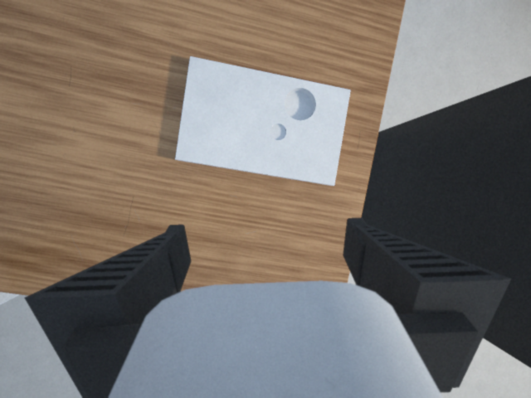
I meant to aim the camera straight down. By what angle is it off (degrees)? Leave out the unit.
7
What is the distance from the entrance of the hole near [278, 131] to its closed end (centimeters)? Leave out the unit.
0.5
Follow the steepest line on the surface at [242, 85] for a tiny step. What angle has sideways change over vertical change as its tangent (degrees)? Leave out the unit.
90
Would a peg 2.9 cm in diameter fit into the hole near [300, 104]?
Yes
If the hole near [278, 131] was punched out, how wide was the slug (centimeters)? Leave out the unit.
2.2
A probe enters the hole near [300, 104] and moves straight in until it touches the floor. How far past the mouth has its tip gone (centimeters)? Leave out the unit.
1.4
